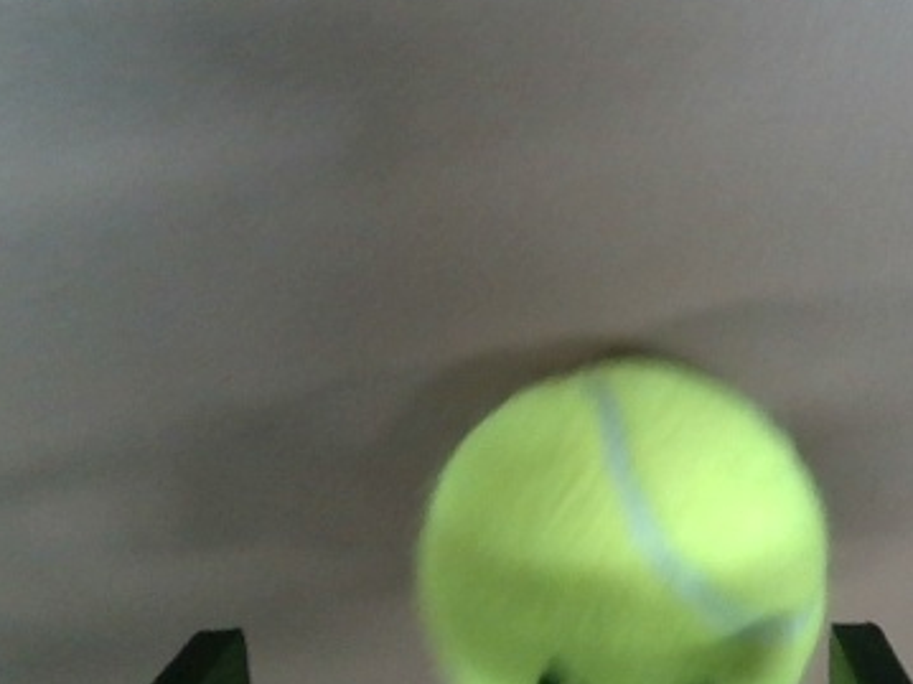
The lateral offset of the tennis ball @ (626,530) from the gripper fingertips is 1.3 centimetres right.
